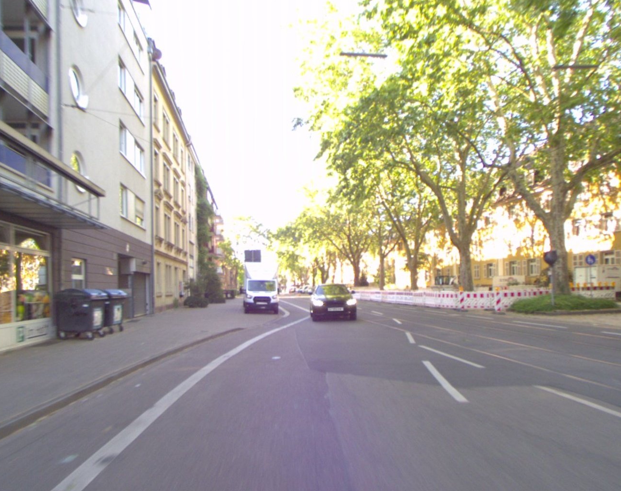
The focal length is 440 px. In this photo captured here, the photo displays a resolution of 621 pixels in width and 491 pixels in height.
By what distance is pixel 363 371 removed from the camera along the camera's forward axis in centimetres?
837

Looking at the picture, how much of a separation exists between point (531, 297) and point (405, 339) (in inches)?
662

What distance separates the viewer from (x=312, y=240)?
235ft

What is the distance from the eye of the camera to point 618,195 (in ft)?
115

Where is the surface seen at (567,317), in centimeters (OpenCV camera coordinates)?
(1184, 345, 2134)

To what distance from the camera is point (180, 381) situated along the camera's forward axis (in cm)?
759

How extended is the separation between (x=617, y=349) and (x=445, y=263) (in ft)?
177

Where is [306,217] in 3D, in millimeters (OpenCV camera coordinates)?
(-1092, -3729, 63124)

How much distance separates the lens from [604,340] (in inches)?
507

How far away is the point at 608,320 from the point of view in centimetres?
2014

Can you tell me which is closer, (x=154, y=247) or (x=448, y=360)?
(x=448, y=360)

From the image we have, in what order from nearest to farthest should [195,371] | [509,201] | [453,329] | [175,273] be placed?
[195,371]
[453,329]
[175,273]
[509,201]

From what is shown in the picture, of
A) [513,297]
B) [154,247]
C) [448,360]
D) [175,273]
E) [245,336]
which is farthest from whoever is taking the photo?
[175,273]

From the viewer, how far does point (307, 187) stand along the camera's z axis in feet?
195

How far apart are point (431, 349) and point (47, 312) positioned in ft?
33.9

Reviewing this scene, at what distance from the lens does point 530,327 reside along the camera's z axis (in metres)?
16.5

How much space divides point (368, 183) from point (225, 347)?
26.2 meters

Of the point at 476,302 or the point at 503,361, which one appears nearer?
the point at 503,361

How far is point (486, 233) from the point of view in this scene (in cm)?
5316

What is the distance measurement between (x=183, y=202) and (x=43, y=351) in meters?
26.3

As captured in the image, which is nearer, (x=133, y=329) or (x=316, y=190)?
(x=133, y=329)

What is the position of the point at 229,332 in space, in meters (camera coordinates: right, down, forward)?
(-2.95, 3.07, 14.99)

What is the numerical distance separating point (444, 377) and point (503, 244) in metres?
45.3
